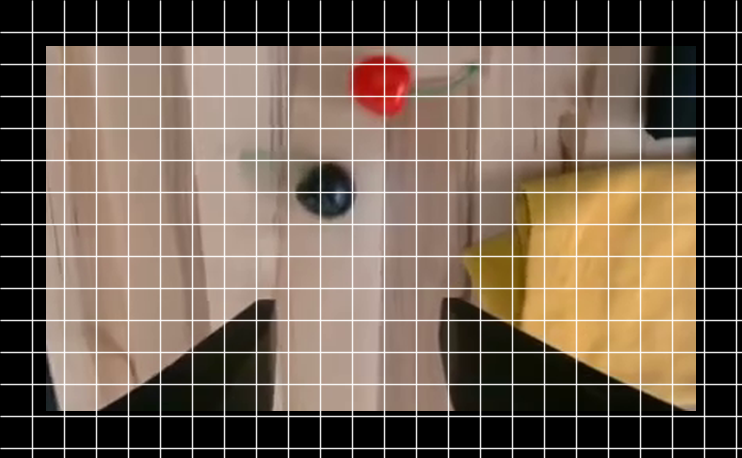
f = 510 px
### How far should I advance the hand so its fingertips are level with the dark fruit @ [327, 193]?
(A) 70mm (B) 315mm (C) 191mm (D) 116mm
(D) 116mm

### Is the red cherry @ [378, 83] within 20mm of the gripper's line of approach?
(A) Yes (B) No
(B) No

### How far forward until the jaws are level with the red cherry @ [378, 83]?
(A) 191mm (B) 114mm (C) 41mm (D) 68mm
(B) 114mm

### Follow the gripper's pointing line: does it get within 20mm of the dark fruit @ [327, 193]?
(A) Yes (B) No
(A) Yes

